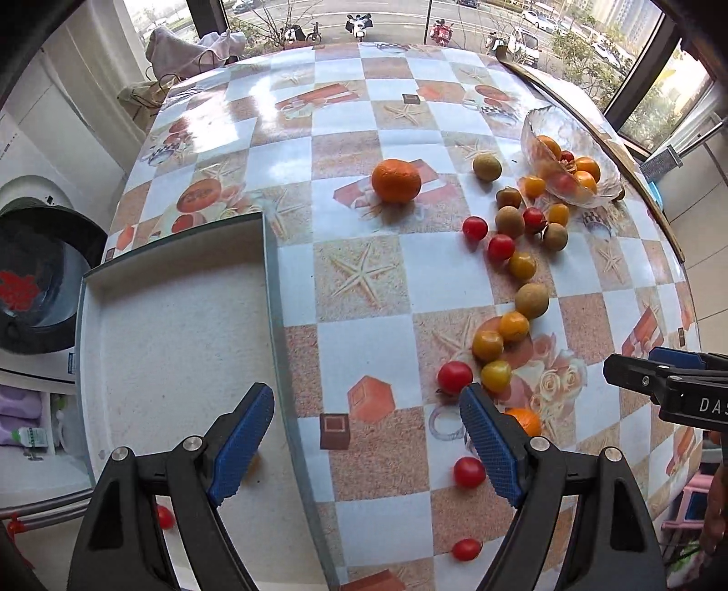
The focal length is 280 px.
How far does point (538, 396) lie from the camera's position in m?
0.18

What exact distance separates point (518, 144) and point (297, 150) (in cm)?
24.3

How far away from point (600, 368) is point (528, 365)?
87 millimetres

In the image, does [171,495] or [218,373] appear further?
[218,373]

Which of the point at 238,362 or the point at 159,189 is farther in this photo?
the point at 159,189

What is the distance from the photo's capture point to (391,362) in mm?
187

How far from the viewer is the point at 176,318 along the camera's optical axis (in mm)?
189

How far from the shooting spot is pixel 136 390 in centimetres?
17.1

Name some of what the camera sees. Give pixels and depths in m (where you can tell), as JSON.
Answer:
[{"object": "white tray", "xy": [182, 328], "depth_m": 0.187}, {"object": "red tomato", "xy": [165, 517]}, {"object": "mandarin", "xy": [395, 180], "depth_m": 0.191}, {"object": "washing machine", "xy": [27, 282]}, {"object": "checkered table", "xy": [364, 282], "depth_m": 0.201}]

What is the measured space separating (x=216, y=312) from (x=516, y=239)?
251mm

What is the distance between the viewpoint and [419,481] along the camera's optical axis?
0.544 feet

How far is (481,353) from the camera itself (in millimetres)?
176

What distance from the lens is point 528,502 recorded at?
48mm

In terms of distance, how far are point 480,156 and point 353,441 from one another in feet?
0.84

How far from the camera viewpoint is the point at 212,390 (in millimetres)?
175

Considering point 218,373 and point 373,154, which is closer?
point 218,373

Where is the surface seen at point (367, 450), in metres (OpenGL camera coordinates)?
(0.000, -0.094, -0.172)

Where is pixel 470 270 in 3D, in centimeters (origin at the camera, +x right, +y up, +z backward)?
(8.0, 3.1, -20.5)
